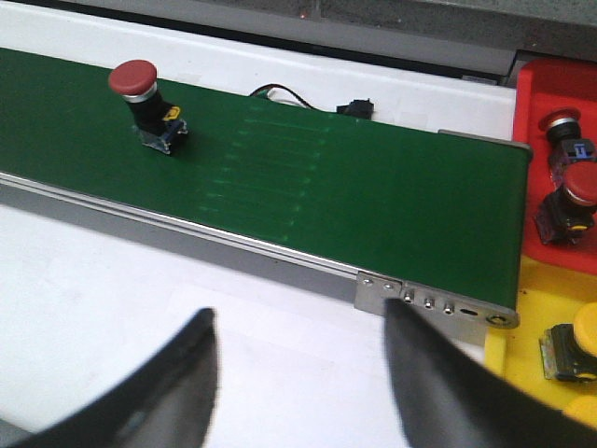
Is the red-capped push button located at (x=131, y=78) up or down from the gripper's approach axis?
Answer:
up
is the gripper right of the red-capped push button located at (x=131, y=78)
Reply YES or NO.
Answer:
YES
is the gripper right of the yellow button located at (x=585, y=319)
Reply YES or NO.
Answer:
NO
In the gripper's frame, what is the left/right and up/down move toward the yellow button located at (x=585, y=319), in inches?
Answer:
right 7.2 inches, down 3.9 inches
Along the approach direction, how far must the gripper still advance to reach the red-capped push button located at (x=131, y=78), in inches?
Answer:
10.6 inches
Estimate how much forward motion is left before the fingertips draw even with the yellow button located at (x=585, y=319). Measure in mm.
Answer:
159 millimeters
